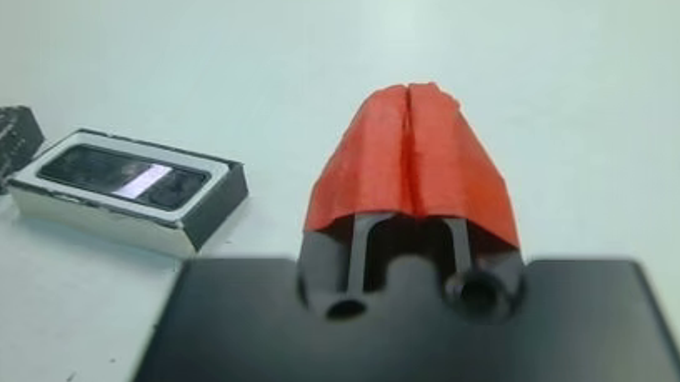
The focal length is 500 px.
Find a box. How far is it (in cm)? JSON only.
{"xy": [127, 191], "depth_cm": 23.4}
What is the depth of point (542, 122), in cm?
32.1
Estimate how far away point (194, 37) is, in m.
0.439
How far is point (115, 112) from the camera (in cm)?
33.6
